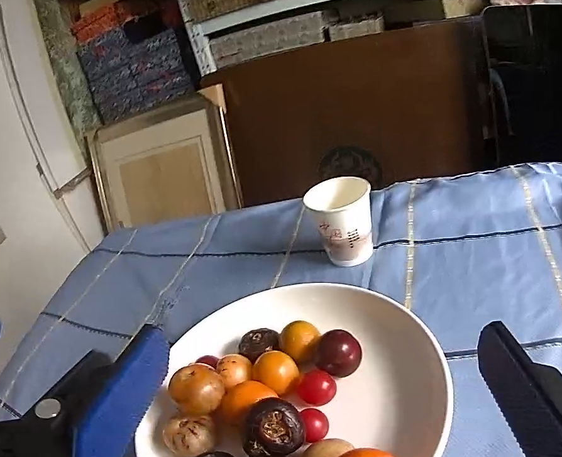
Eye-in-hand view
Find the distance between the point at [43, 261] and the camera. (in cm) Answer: 131.5 cm.
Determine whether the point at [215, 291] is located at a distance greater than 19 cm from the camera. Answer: Yes.
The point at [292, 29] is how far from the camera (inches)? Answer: 45.0 in.
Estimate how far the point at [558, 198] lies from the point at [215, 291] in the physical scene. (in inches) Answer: 17.8 in.
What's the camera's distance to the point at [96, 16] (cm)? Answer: 131.4 cm.
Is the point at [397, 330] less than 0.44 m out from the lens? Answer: Yes.
